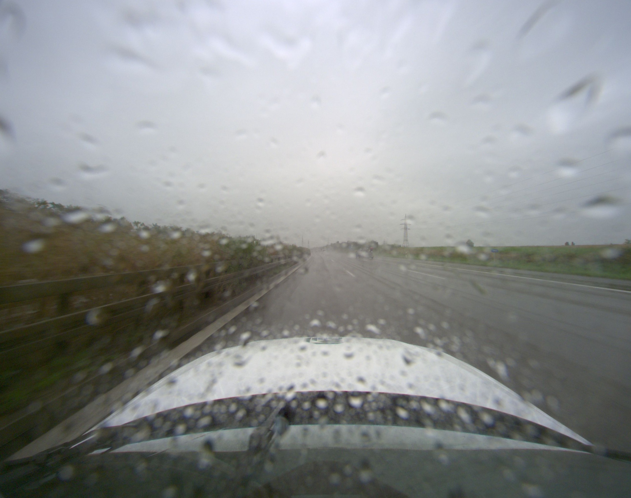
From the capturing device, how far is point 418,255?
39088 millimetres

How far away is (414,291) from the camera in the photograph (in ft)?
26.7

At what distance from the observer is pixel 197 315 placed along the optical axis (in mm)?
5315

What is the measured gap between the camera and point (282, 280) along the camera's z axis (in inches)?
470

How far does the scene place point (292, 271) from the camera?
57.5ft

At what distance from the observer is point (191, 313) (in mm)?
5560

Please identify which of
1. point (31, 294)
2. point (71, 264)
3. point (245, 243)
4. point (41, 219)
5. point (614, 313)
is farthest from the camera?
point (245, 243)

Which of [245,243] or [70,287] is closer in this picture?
[70,287]

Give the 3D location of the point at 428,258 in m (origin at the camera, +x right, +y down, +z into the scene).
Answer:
(14.30, 1.47, 31.15)

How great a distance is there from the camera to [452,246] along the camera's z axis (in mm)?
36674

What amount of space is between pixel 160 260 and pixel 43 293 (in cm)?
240

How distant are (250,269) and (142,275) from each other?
5.64 meters

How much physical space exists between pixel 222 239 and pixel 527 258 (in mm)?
23391

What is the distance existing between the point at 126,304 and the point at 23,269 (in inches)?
49.9

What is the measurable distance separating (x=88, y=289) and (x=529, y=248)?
29626 millimetres

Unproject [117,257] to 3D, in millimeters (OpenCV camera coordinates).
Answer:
(-3703, 186, 4323)

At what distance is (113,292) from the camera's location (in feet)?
14.0

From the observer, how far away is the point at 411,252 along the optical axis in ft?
148

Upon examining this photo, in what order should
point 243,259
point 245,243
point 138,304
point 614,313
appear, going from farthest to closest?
point 245,243 → point 243,259 → point 614,313 → point 138,304

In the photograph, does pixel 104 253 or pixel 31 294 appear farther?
pixel 104 253

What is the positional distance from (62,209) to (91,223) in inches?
14.3

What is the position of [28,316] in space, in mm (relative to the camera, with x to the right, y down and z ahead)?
(-4047, 945, 3278)

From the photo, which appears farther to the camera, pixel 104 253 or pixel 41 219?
pixel 104 253
